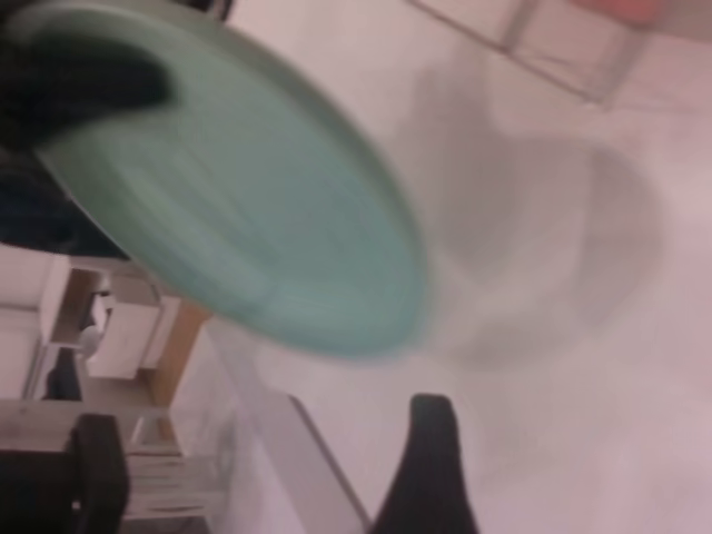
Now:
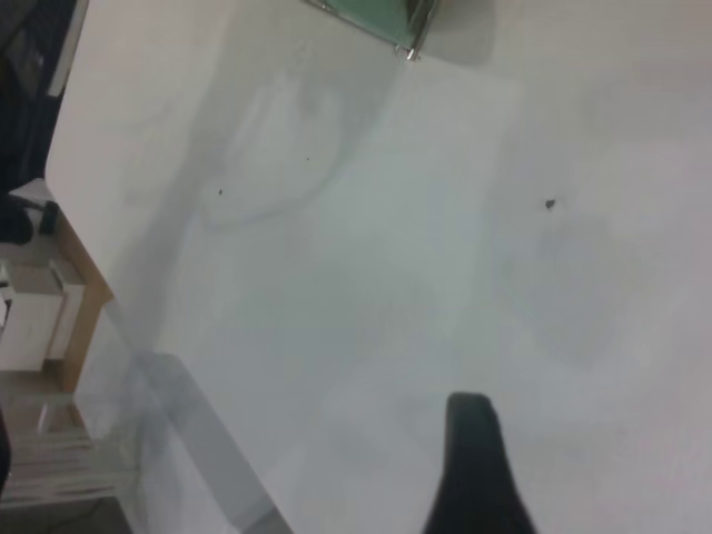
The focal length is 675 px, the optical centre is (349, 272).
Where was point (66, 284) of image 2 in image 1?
[163, 296]
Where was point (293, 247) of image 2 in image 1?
[434, 298]
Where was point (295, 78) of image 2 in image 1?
[444, 119]
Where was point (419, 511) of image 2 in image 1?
out of view
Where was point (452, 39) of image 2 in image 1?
[642, 86]
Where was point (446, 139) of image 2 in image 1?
[632, 196]
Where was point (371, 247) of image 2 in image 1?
[530, 308]
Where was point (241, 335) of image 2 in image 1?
[370, 385]
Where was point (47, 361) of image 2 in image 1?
[140, 370]
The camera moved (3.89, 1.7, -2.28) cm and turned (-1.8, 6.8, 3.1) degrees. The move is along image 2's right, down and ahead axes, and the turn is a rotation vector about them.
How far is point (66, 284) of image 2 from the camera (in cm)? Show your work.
In image 1: (163, 296)
Lens distortion: small
With the camera's turn undone = (163, 296) rotated by (1.8, -6.8, -3.1) degrees = (75, 288)
Disparity in x = 75 − 66 = 9 px, too small to triangulate
Depth by eye ≈ 285.4 cm
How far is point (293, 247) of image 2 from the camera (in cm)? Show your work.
In image 1: (434, 298)
Lens distortion: small
With the camera's turn undone = (434, 298) rotated by (1.8, -6.8, -3.1) degrees = (354, 274)
Disparity in x = 354 − 293 = 61 px
Pixels from centre = 354 − 349 = 5 px
Depth = (focal length × move right − pixels from centre × move ahead) / disparity = (675 × 3.89 − 5 × (-2.28)) / 61 = (2625.75 − (-11.4)) / 61 = 2637.15 / 61 = 43.2 cm
